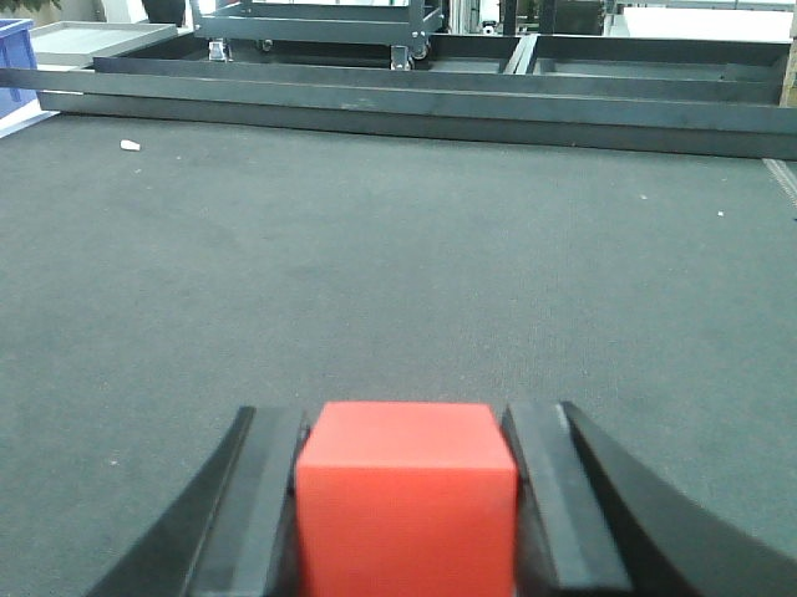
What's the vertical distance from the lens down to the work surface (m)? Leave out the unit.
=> 0.353
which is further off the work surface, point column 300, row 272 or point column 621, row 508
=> point column 621, row 508
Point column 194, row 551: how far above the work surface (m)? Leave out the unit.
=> 0.285
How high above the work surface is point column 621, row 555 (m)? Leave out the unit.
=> 0.284
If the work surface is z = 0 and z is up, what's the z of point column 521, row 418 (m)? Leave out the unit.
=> 0.279
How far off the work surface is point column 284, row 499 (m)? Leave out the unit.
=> 0.282
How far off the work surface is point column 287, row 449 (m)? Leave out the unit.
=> 0.280
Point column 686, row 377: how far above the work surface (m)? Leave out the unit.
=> 0.000
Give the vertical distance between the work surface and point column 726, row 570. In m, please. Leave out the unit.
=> 0.290
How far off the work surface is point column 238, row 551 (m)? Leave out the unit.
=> 0.285
